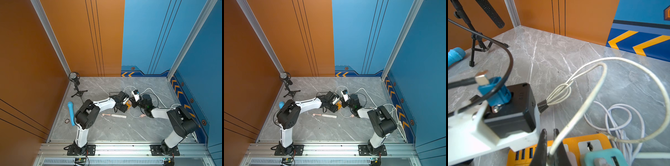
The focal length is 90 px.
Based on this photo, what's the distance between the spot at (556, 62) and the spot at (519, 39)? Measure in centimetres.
29.0 cm.

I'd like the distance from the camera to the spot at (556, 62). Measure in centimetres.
33.8 cm.

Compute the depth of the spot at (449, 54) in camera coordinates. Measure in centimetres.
35.2 cm.

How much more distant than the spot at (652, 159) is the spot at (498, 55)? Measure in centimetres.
23.2 cm.

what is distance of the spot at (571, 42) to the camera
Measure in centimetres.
42.7 cm.

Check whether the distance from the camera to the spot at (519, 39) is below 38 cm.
No.

